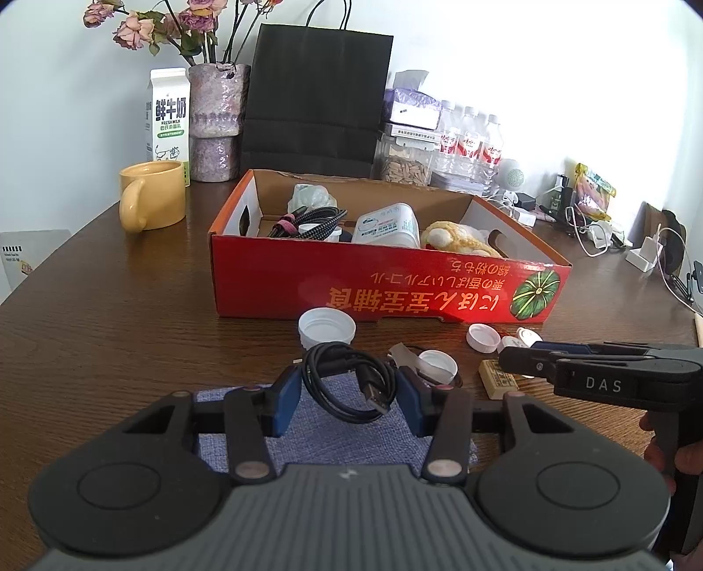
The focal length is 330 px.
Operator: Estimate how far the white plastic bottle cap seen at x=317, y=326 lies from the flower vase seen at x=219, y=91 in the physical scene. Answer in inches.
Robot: Around 20.0 in
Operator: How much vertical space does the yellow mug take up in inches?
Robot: Around 3.0 in
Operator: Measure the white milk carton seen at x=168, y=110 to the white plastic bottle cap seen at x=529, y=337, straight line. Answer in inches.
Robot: Around 24.5 in
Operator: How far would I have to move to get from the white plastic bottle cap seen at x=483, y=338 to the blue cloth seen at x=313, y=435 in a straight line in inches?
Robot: Around 6.6 in
